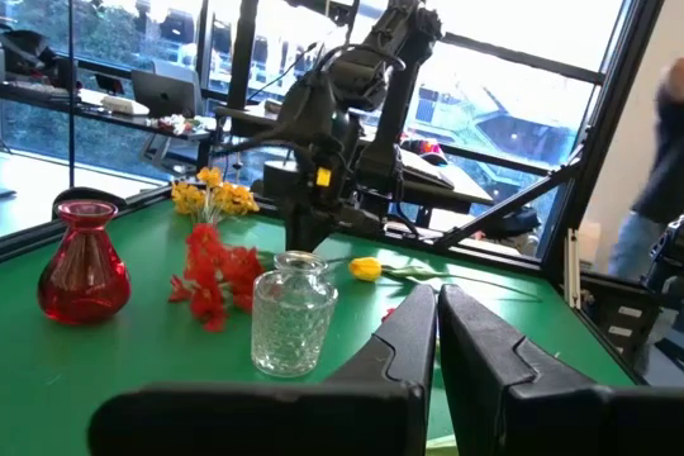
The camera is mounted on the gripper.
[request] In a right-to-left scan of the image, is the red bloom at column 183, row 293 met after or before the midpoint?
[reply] After.
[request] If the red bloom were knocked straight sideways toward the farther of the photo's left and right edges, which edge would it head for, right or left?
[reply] Right.
